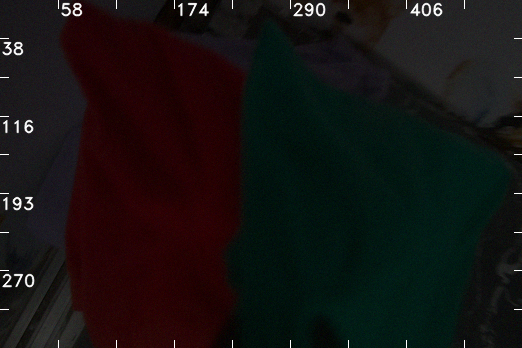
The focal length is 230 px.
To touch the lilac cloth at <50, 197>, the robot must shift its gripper 0.172 metres to the left, 0.012 metres up and 0.091 metres forward.
